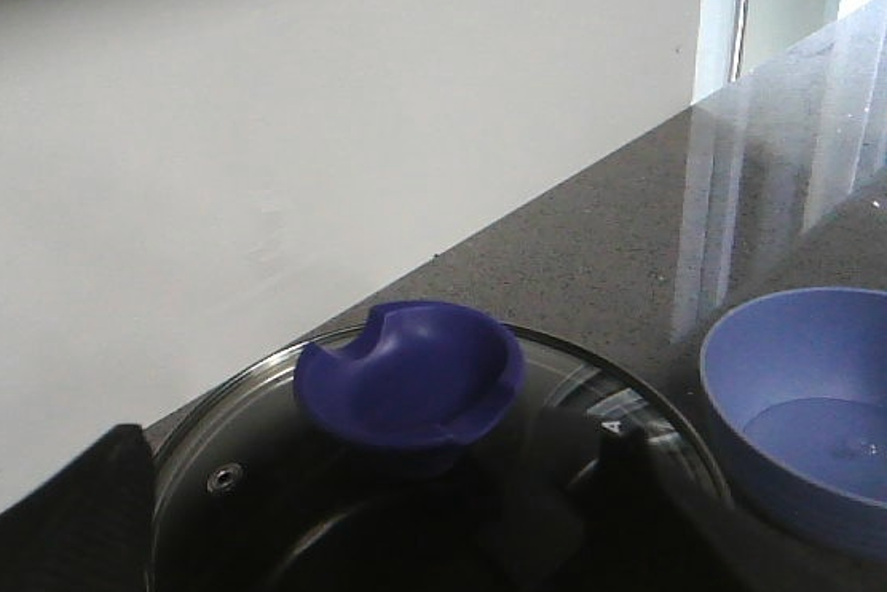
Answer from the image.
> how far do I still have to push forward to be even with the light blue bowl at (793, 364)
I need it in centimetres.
26.7
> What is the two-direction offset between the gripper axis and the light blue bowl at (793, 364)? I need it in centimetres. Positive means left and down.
(-22.0, 12.4)
